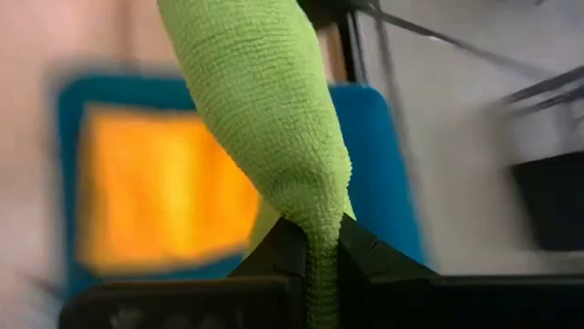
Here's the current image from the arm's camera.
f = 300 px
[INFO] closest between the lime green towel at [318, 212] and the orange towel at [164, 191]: lime green towel
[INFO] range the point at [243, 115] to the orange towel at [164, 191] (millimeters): 139
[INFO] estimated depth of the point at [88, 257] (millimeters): 174
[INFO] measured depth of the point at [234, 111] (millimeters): 85
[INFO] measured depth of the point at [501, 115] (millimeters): 2208
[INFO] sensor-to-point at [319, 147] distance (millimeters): 83
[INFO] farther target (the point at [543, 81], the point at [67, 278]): point at [543, 81]
